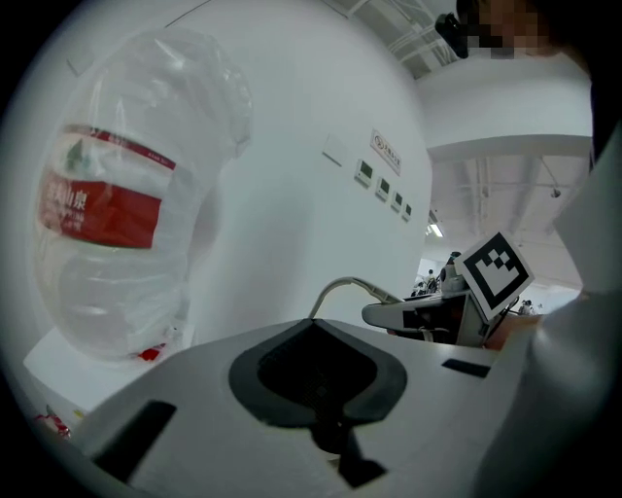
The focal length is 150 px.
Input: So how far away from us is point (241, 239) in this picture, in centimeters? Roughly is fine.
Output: 36 cm
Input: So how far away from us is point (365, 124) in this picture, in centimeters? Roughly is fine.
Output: 53 cm
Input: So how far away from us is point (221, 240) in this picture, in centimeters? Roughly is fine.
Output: 33 cm
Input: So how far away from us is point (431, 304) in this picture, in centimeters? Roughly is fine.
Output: 12 cm
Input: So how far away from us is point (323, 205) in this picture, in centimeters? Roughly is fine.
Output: 47 cm
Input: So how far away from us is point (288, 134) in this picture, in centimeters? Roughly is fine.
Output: 37 cm
